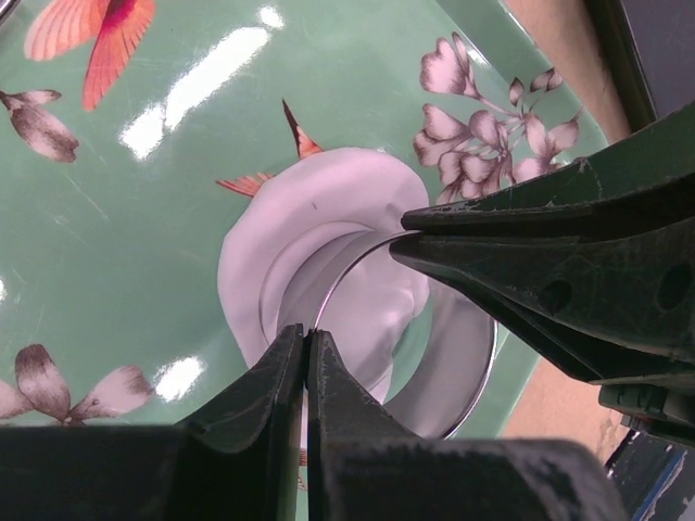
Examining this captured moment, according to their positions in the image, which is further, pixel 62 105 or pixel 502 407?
pixel 502 407

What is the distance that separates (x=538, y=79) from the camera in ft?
0.72

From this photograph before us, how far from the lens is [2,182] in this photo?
134mm

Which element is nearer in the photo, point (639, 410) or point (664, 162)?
point (664, 162)

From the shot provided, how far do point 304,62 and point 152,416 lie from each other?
14.2 centimetres

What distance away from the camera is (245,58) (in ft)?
0.53

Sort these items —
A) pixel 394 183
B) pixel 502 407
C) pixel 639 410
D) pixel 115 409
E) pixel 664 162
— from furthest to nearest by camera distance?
1. pixel 502 407
2. pixel 394 183
3. pixel 115 409
4. pixel 639 410
5. pixel 664 162

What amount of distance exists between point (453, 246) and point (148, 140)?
0.343 feet

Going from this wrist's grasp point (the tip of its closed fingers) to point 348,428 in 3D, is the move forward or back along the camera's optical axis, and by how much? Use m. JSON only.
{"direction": "back", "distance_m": 0.074}

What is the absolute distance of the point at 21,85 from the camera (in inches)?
5.22

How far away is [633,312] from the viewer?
82 millimetres

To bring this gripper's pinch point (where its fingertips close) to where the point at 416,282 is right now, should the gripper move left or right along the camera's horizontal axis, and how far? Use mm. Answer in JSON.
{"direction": "right", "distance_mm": 43}

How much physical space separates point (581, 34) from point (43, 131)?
253 millimetres

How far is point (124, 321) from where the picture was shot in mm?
157

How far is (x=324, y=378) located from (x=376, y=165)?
10.4 cm

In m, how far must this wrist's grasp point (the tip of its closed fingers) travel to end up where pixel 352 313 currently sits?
0.05

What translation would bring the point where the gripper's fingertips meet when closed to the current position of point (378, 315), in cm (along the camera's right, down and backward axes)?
(2.6, -0.2, -5.1)

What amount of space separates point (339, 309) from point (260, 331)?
0.03 metres

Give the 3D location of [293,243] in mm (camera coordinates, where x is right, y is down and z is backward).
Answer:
(-20, -6, -174)

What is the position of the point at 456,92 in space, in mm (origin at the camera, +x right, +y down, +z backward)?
(48, -75, -209)

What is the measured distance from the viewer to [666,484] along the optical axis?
36.0cm

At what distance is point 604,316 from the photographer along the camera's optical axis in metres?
0.09

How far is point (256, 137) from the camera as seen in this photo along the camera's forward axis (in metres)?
0.17

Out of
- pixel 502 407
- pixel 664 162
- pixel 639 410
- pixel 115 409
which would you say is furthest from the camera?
pixel 502 407

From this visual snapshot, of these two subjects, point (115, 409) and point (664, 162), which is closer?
point (664, 162)

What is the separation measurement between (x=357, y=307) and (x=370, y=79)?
0.303ft

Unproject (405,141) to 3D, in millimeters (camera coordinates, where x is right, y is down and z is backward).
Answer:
(25, -51, -200)
